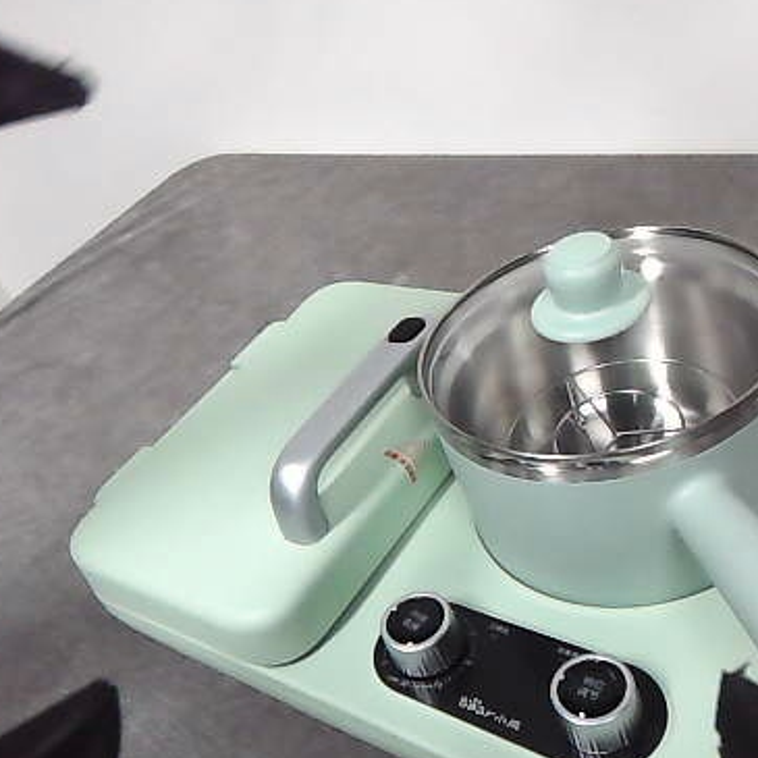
Q: Could you estimate how far the steamer at pixel (619, 509) is from the fingertips of the gripper?
[a] 0.142m
[b] 0.248m
A: [b] 0.248m
